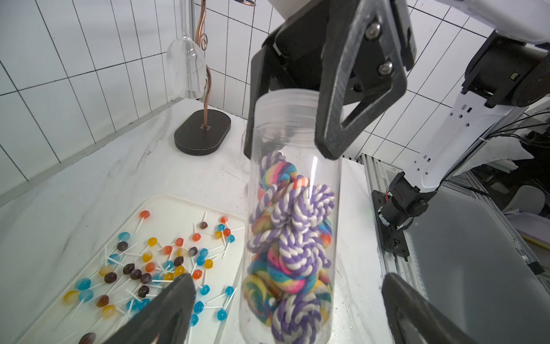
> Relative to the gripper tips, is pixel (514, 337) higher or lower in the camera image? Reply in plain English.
Pixel (514, 337) is lower in the camera image.
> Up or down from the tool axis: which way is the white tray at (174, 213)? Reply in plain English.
You'd move down.
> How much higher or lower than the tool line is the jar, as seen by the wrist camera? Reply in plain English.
Approximately 1.3 cm up.
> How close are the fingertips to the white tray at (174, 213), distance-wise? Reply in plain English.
approx 36.2 cm
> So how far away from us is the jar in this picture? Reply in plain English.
Looks like 8.8 cm.
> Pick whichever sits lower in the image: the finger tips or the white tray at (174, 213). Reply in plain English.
In the image, the finger tips appear lower than the white tray at (174, 213).
